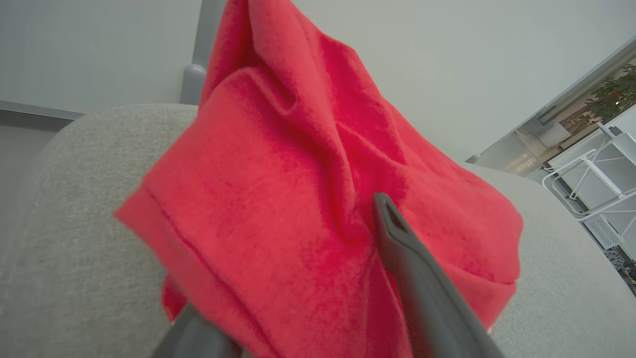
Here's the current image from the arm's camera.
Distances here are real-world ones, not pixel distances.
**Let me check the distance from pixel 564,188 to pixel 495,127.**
Looks like 233.5 centimeters.

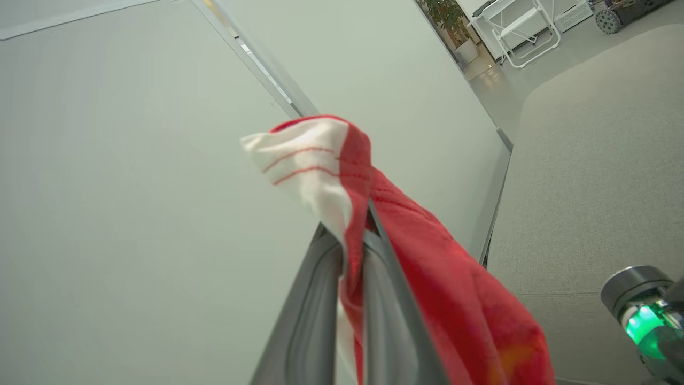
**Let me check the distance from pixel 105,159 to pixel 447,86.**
Looks like 119.3 centimeters.

